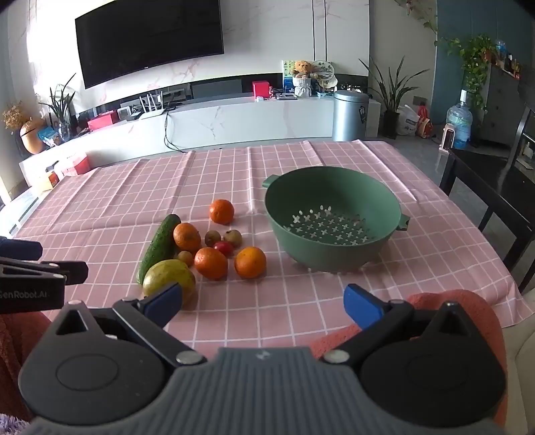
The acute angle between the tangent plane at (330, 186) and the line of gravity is 14 degrees.
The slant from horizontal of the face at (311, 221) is 6 degrees.
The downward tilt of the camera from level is 38 degrees.
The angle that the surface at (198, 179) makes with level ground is 0 degrees.
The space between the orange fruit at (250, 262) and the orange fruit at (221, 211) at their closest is 10 cm.
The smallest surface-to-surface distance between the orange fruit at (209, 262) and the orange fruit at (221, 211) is 9 cm.
